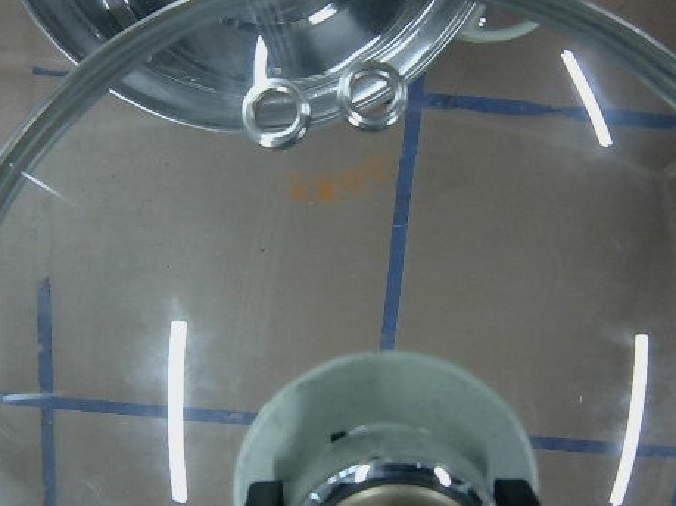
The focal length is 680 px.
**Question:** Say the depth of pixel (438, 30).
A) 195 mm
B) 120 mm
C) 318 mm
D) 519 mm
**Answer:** C

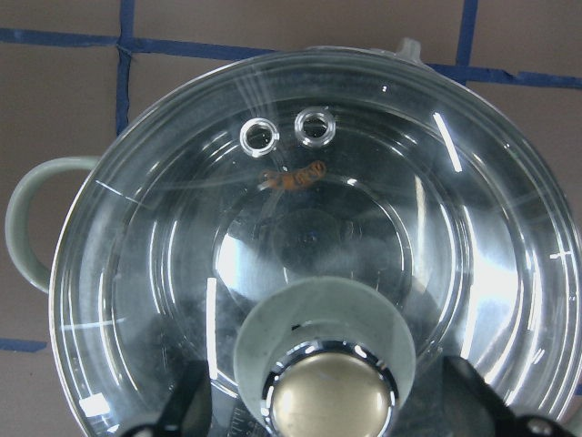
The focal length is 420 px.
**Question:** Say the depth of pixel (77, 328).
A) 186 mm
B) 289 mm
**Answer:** A

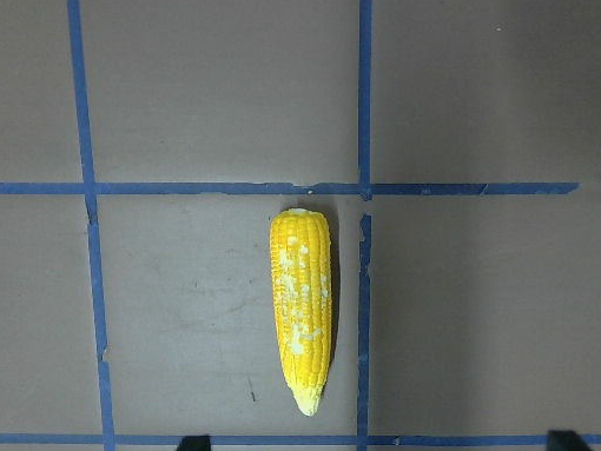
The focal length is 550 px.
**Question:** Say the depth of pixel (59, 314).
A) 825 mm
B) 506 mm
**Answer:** B

